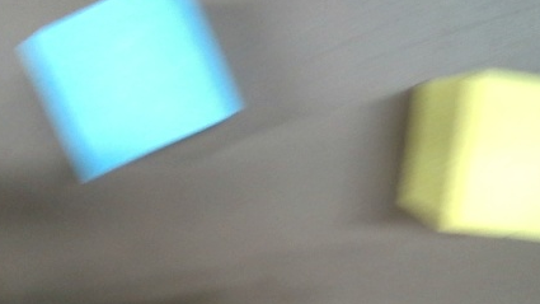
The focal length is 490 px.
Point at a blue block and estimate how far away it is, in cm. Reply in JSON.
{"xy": [128, 73], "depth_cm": 18.6}
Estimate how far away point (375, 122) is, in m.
0.24
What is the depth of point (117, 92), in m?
0.19
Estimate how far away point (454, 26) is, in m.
0.24
